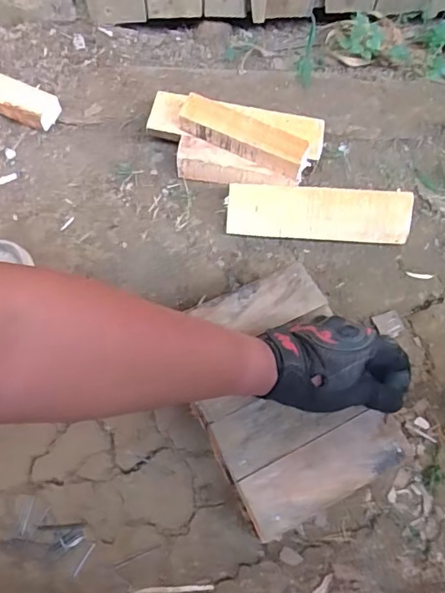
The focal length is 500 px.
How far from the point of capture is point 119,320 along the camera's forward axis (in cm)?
33.6

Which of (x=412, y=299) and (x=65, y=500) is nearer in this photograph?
(x=65, y=500)

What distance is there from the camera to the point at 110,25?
0.803 metres

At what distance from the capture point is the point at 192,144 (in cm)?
68.8

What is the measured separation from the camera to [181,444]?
1.900 feet

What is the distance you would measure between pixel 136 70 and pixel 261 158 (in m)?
0.273

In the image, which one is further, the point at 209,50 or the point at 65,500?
the point at 209,50

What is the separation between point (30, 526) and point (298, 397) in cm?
32.7

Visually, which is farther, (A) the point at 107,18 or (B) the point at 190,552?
(A) the point at 107,18

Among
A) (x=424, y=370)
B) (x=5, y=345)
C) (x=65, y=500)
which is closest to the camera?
(x=5, y=345)

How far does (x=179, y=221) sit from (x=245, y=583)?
443mm

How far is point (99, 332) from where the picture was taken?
327 millimetres

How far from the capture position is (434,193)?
72.9 cm

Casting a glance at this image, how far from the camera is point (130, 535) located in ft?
1.779

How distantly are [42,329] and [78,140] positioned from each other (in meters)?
0.520

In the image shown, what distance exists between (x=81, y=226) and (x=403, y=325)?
17.54 inches

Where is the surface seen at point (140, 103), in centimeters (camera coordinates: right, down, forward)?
(-12.3, -28.8, 75.1)

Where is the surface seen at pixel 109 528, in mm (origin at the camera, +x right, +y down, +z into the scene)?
(-122, 251, 545)

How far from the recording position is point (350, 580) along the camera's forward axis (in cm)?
53.0

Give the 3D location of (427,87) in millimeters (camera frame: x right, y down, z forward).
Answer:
(312, -318, 766)

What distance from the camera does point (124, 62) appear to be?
788 mm

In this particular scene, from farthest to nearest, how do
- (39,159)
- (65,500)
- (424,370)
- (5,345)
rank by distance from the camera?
(39,159) > (424,370) > (65,500) > (5,345)

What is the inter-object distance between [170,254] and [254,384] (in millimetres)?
298
